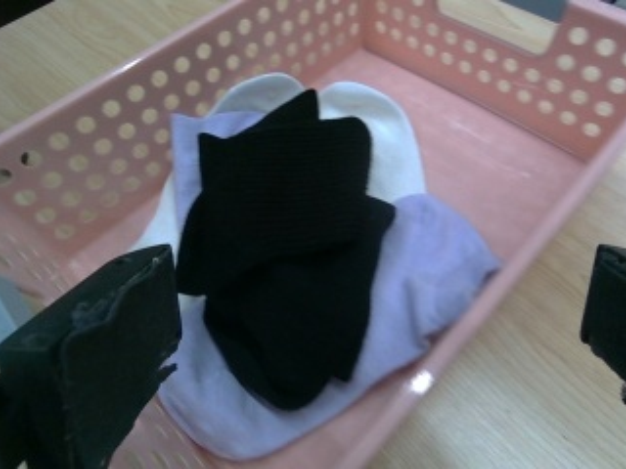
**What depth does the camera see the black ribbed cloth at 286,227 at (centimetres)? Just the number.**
20.1

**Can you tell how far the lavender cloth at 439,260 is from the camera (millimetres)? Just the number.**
222

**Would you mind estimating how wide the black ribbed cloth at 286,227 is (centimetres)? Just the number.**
9.1

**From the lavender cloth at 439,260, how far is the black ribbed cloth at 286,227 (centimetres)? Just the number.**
8.2

